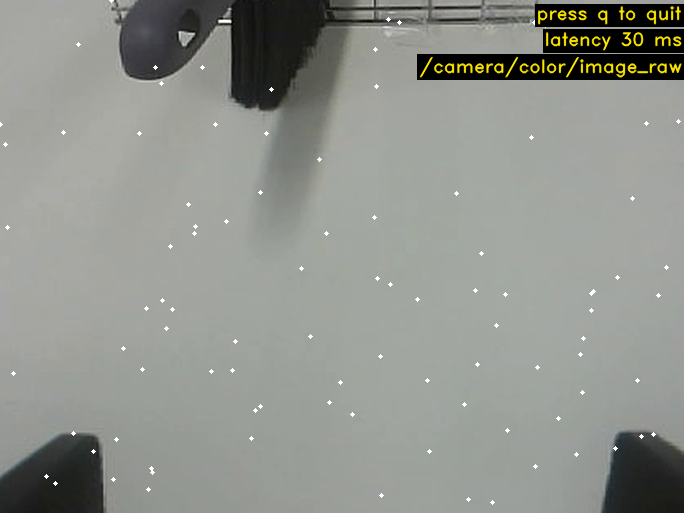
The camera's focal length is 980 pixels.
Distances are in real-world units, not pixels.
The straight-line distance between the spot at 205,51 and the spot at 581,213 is 23 cm.
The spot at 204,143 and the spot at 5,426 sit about 18 cm from each other.
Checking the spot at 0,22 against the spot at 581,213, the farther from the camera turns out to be the spot at 0,22.
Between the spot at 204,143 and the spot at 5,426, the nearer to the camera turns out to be the spot at 5,426.
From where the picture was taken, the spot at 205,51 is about 56 cm away.
